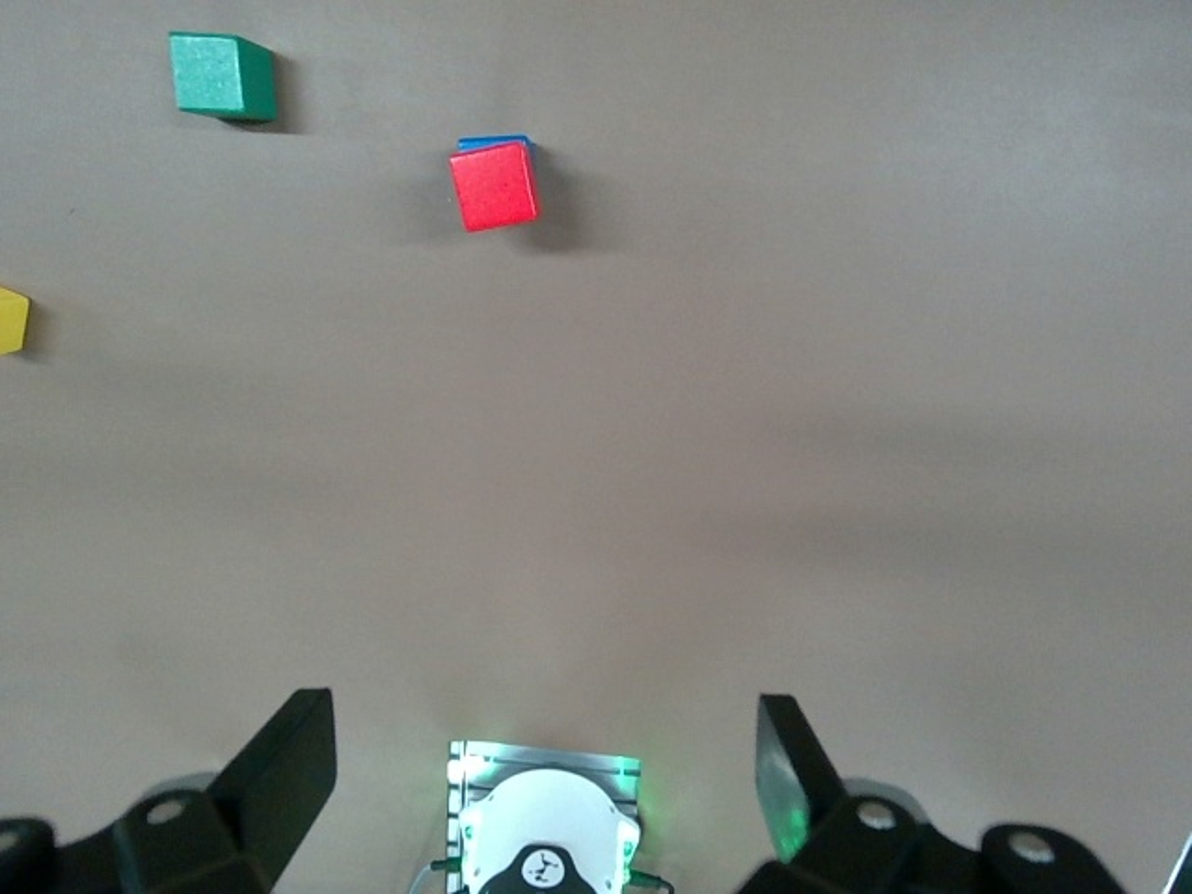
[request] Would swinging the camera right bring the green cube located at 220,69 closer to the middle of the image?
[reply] No.
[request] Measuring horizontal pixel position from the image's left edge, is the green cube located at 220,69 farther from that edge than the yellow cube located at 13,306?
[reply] Yes.
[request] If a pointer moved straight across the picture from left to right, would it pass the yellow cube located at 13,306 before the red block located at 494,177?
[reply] Yes.
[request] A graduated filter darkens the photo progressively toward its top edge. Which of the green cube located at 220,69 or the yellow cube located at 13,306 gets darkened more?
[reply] The green cube.
